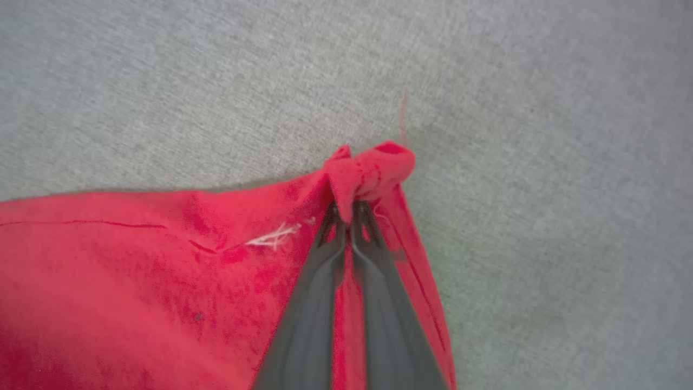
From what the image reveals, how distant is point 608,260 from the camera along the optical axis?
4.62 inches

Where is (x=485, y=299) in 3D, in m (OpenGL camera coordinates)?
(0.064, -0.048, -0.118)

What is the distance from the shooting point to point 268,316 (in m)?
0.113

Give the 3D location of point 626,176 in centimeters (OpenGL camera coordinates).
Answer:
(12.8, 0.7, -11.4)

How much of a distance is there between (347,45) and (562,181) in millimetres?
110

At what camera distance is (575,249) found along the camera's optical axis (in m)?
0.116

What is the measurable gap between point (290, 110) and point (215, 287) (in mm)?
82

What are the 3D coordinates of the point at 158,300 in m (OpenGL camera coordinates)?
(-0.081, -0.047, -0.112)

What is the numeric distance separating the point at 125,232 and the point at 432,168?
5.23 inches

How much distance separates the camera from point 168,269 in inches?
4.38

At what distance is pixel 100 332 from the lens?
0.114m

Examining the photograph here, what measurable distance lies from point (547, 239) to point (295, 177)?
114mm

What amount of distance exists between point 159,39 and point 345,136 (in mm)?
86

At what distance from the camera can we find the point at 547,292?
118 millimetres

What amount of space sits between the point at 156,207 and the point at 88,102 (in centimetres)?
5.4

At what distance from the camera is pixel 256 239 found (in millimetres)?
109

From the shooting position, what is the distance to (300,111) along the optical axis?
109 millimetres

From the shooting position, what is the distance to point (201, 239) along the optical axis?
11.0 cm
